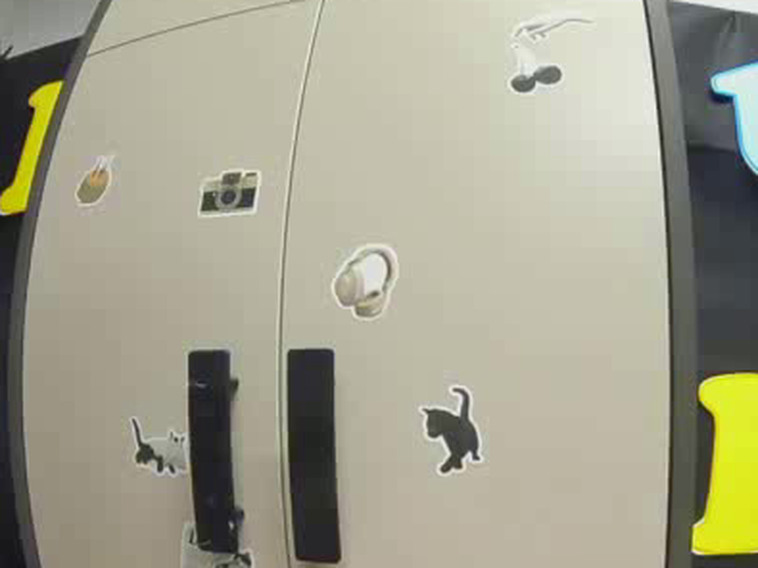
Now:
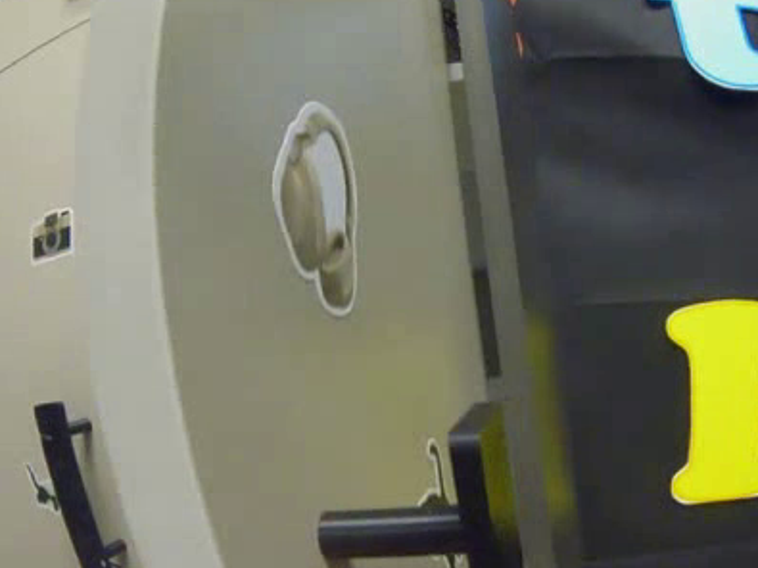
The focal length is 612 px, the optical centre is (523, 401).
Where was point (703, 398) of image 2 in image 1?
[723, 459]
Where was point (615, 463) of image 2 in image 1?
hidden
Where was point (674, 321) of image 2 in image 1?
[706, 388]
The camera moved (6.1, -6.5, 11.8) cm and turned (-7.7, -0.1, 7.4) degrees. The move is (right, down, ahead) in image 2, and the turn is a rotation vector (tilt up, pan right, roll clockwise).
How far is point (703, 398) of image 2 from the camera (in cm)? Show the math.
Same point in image 1: (723, 459)
Lens distortion: too large to triangulate
Depth by eye ≈ 61.4 cm
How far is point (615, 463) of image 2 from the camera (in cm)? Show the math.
Same point in image 1: hidden, so can't triangulate
Depth by eye ≈ 61.9 cm
